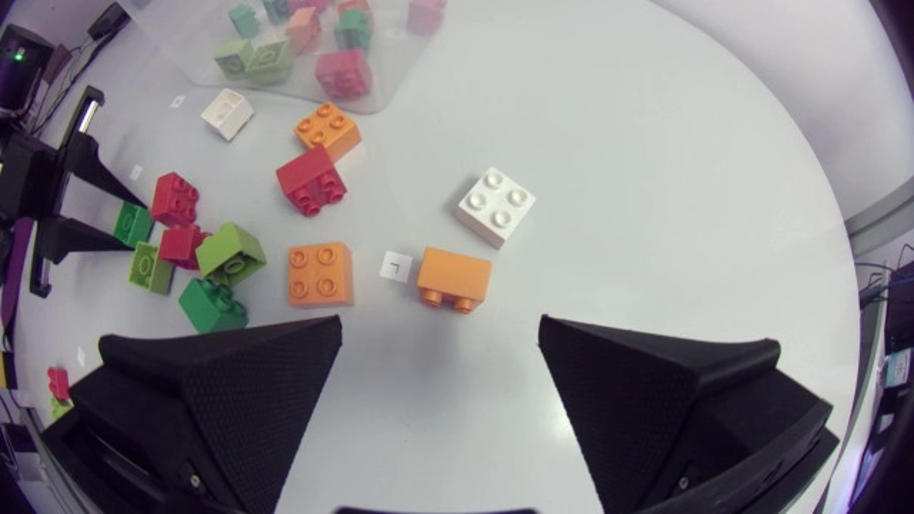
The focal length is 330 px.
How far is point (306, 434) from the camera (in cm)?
14.8
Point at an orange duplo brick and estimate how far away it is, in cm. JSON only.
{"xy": [454, 273], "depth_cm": 14.7}
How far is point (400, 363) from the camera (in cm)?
16.3
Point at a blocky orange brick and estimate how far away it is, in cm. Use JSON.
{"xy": [329, 129], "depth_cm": 18.4}
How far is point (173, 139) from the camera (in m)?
0.21
